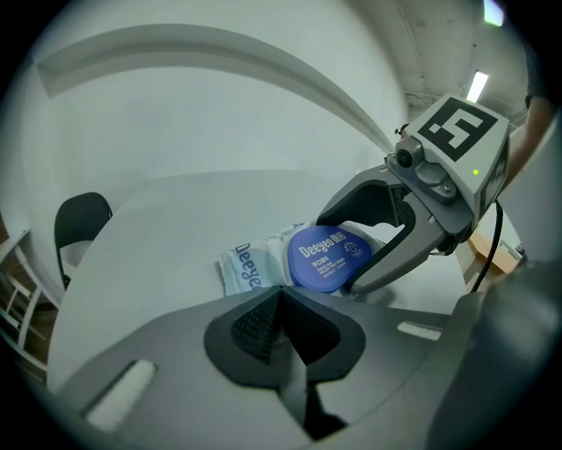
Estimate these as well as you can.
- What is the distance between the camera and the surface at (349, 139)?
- Its depth is about 1231 millimetres.
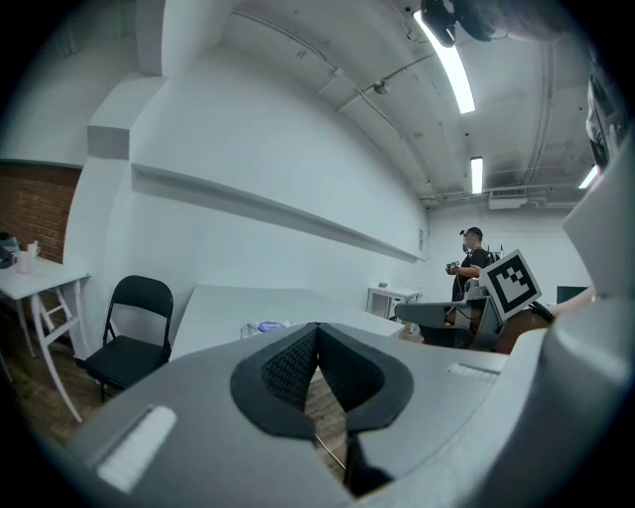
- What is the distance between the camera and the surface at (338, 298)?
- Its depth is about 1756 millimetres.
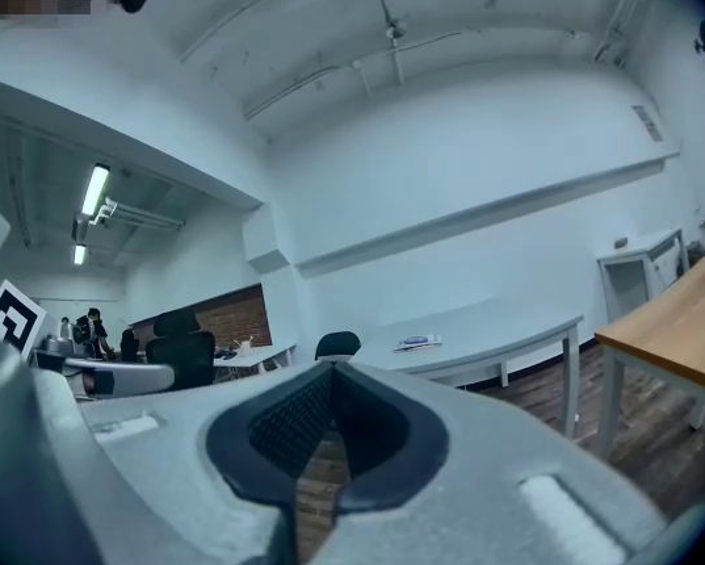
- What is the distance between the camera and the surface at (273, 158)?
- Its depth is about 1881 millimetres.
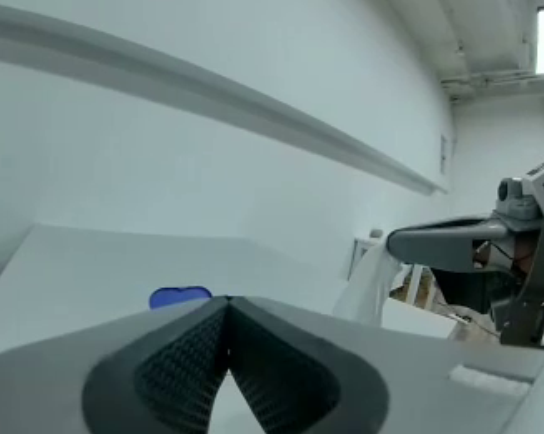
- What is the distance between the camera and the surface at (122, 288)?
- Its depth is about 494 millimetres.
